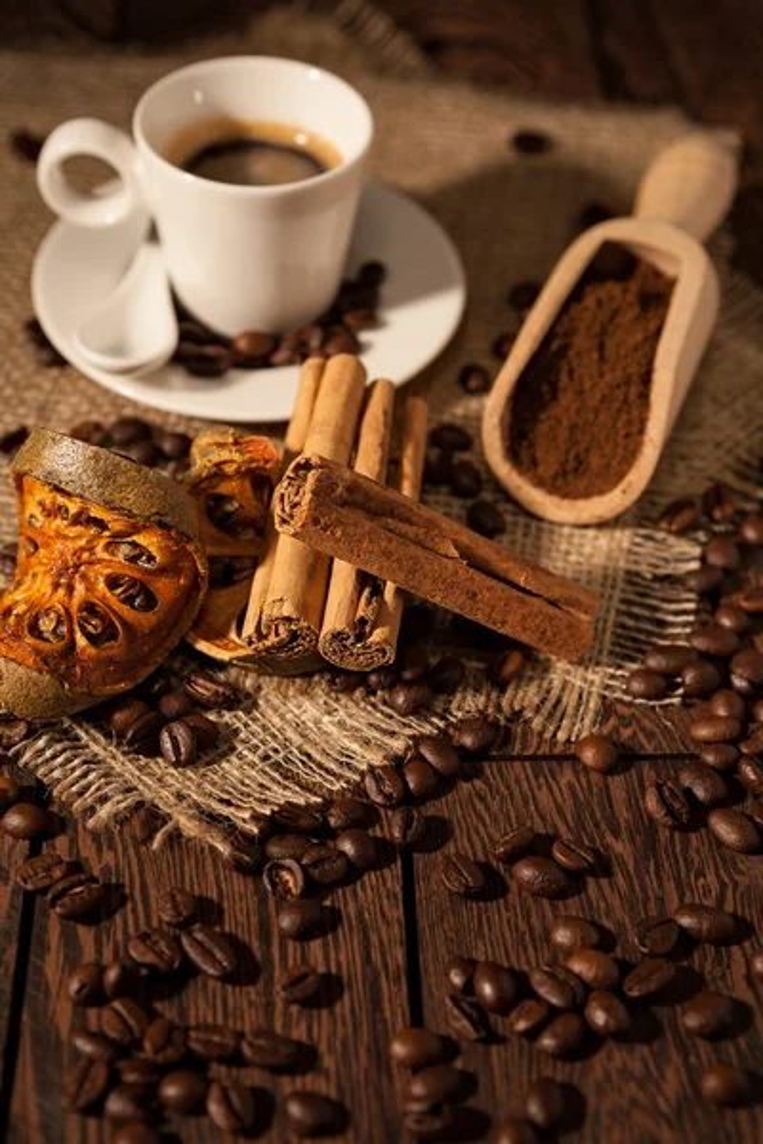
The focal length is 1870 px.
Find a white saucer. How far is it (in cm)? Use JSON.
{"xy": [266, 389], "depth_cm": 51.1}
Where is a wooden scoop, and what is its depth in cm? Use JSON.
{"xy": [685, 326], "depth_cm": 50.2}
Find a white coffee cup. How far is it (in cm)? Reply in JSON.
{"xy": [229, 220], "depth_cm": 49.4}
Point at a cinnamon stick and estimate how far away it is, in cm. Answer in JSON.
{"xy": [430, 557], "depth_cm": 44.7}
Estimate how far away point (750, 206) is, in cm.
61.1
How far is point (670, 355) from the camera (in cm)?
49.8
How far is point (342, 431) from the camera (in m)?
0.475
